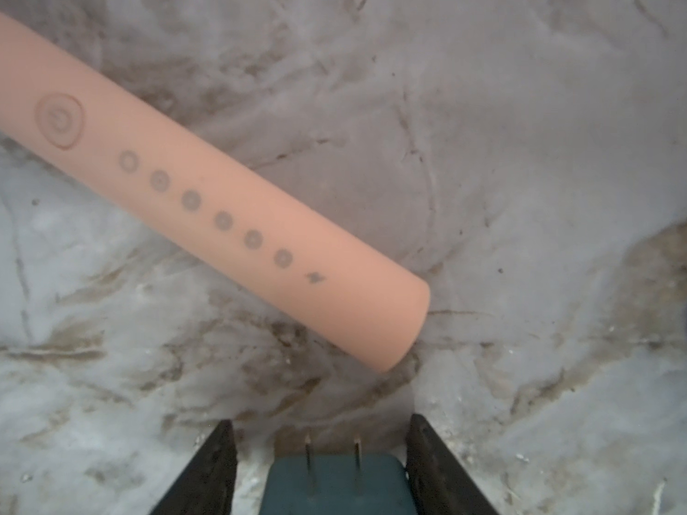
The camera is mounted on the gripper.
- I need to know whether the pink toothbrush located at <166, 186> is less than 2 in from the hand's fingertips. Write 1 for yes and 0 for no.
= 0
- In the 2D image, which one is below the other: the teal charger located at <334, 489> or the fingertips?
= the teal charger located at <334, 489>
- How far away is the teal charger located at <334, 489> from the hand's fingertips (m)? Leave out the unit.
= 0.016
